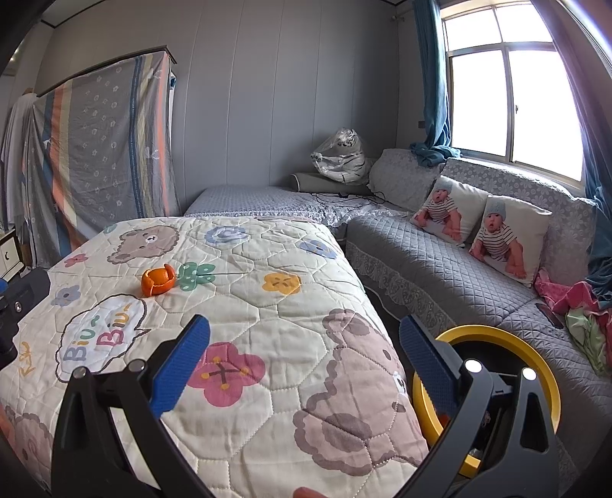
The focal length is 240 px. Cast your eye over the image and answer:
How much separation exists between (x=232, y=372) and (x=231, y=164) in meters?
2.058

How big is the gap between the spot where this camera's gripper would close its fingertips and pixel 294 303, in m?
0.195

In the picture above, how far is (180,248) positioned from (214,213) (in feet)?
2.443

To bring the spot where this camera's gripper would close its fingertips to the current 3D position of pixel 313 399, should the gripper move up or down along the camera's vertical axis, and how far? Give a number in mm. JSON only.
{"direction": "down", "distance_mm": 99}

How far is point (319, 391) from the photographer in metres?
0.190

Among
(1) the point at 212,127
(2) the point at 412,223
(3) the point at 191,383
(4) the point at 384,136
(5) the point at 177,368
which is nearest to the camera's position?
(5) the point at 177,368

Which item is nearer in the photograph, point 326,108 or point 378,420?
point 378,420

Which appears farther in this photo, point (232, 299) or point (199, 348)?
point (232, 299)

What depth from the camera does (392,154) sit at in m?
1.947

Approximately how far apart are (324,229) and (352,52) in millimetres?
2298

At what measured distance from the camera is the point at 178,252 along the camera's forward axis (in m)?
0.461

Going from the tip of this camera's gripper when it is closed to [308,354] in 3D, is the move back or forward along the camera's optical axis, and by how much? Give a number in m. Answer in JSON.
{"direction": "forward", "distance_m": 0.106}

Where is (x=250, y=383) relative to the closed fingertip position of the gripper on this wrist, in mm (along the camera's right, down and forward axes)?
(-54, 92, 65)

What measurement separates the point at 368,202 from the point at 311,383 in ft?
5.543

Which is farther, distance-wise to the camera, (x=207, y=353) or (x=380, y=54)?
(x=380, y=54)

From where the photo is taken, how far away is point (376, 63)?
6.110 ft

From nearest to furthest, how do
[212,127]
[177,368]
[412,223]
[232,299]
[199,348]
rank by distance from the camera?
1. [177,368]
2. [199,348]
3. [232,299]
4. [412,223]
5. [212,127]

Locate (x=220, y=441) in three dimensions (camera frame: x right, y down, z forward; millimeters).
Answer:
(-68, 153, 131)

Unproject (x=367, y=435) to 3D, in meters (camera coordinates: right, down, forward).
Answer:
(0.051, 0.156, 0.146)

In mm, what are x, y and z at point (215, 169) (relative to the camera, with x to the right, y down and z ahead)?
(-821, -716, 1937)

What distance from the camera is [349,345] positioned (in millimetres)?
250

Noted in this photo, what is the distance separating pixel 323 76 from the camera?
1829 millimetres

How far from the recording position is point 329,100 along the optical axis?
1.951 metres

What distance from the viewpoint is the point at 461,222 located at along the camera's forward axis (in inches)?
40.80

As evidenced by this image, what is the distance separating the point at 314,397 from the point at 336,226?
3.948 feet

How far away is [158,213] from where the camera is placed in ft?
4.723

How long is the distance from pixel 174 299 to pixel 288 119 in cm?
205.8
